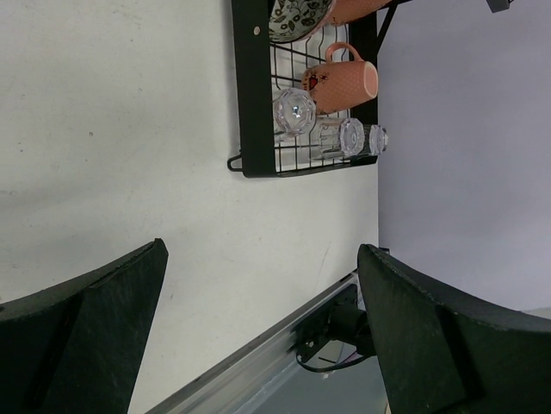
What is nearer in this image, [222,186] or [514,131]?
[222,186]

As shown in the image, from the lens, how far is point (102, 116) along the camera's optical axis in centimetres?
29.1

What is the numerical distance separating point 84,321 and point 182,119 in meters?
0.298

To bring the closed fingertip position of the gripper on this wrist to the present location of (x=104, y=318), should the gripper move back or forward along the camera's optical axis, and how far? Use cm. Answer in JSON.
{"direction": "back", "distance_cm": 5.3}

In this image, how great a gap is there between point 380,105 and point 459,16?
216 mm

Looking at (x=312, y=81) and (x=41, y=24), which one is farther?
(x=312, y=81)

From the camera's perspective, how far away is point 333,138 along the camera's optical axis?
17.49 inches

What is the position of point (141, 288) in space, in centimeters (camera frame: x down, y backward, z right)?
(2.9, -12.2, -4.8)

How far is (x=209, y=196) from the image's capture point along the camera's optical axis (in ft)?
1.275

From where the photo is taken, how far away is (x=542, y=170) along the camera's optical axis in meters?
0.605

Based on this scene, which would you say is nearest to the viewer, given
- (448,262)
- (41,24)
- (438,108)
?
(41,24)

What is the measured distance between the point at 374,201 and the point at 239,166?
42.7 centimetres

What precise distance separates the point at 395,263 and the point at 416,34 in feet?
2.419

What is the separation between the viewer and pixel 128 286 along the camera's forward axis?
0.112m

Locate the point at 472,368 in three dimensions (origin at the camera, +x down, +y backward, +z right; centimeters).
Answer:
(3.0, -6.3, 3.7)

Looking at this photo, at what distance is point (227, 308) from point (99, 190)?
0.214 meters

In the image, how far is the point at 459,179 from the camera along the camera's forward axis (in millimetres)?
694

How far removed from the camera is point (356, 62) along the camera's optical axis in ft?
1.402

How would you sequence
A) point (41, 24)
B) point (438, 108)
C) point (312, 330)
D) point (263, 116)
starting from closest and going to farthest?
point (41, 24), point (263, 116), point (312, 330), point (438, 108)

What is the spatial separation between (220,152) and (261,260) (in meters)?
0.162

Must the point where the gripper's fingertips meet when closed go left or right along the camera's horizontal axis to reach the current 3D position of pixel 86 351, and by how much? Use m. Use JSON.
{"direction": "left", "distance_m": 0.043}

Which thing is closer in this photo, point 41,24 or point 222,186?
point 41,24

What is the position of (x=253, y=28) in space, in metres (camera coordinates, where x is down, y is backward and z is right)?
(-0.186, -0.347, -0.021)

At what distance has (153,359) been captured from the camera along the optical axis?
1.137 feet

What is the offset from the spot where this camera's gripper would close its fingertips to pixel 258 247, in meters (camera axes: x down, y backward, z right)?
(0.034, -0.311, -0.015)

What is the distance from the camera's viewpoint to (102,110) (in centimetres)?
29.0

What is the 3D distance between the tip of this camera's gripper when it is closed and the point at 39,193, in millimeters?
210
